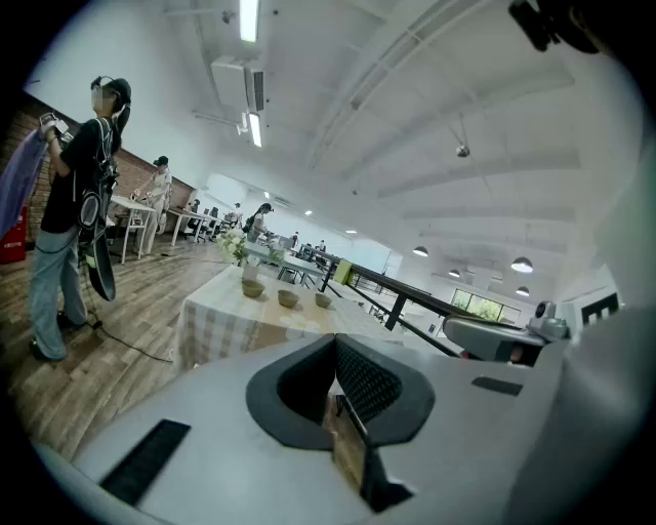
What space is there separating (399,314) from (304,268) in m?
1.32

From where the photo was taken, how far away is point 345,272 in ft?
5.72

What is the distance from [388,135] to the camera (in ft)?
7.84

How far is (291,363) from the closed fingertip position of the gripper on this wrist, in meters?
0.05

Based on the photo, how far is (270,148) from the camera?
363.2 centimetres

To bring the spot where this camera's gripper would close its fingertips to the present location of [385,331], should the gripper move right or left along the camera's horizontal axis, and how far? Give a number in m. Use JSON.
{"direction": "right", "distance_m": 0.308}

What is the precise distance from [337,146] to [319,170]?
3.954 ft

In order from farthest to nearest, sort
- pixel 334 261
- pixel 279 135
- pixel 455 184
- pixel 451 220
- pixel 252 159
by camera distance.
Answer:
pixel 451 220
pixel 252 159
pixel 279 135
pixel 455 184
pixel 334 261

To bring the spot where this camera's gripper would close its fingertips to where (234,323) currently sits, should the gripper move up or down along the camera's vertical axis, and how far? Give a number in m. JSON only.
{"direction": "down", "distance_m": 0.157}

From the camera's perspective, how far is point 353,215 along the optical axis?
15.575ft

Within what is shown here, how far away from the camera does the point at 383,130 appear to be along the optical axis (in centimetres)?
230.1

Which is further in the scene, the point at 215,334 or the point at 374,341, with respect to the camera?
the point at 215,334

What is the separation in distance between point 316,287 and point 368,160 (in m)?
3.24

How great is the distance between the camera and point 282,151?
370.2 centimetres

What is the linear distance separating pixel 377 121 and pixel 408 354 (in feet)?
11.00

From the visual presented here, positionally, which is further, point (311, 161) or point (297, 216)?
point (297, 216)

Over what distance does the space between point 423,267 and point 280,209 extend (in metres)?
5.68

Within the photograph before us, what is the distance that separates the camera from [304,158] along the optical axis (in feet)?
12.78

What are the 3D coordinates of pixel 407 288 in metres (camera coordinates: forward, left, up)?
(1.014, -0.533, -0.195)

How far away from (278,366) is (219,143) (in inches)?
209.73

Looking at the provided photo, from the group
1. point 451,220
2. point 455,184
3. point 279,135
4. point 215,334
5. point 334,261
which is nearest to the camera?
point 215,334

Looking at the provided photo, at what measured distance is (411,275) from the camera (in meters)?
5.52

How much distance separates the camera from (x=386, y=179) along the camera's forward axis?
3.75m

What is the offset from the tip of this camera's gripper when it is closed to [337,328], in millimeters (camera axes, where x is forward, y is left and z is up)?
(551, -20, -251)

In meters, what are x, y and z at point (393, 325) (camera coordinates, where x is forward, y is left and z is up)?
(1.050, -0.455, -0.479)

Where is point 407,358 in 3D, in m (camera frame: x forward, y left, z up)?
(0.071, -0.041, -0.053)

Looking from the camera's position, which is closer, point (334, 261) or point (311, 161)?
point (334, 261)
